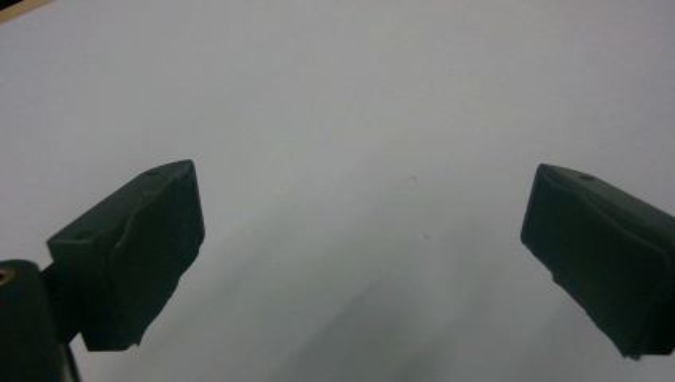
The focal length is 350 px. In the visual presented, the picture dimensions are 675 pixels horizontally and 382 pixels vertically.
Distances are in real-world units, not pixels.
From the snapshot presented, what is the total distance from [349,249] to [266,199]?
0.049 meters

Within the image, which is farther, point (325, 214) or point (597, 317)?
point (325, 214)

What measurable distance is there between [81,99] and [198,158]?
11.5 cm

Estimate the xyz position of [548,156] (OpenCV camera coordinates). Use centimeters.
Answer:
(10.0, -1.6, 16.3)

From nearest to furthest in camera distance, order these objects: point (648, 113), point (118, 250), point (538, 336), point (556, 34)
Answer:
point (118, 250) < point (538, 336) < point (648, 113) < point (556, 34)

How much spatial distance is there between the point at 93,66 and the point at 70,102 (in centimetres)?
4.0

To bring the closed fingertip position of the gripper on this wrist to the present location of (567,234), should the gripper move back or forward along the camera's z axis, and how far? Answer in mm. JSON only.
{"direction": "back", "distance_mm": 29}

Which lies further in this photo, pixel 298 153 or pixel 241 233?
pixel 298 153

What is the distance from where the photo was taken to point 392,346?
129 mm

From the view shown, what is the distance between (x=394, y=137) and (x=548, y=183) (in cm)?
10.4

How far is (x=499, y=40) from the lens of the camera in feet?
0.699

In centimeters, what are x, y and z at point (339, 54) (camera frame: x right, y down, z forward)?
(0.1, -8.9, 22.5)

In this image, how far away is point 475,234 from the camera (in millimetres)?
148

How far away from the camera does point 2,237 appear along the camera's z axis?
17.6 cm

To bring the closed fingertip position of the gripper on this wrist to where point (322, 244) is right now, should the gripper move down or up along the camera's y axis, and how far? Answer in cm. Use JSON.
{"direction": "down", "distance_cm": 2.8}

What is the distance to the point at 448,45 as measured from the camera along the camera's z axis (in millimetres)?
217

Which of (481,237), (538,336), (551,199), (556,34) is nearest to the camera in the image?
(551,199)

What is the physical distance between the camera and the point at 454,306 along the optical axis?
0.133 metres

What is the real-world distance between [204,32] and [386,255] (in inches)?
8.79

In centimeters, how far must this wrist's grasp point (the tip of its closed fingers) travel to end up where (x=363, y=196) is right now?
5.8

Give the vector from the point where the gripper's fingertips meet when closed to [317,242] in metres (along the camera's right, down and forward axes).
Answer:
(-0.014, 0.028, 0.047)

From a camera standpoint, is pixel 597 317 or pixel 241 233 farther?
pixel 241 233

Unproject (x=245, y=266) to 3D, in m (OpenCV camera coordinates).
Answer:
(-0.041, 0.033, 0.153)

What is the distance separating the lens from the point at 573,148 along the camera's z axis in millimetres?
164

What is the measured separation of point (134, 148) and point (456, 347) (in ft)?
0.646

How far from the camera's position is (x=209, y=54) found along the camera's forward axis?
0.245m

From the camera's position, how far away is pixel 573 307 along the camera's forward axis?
5.01 inches
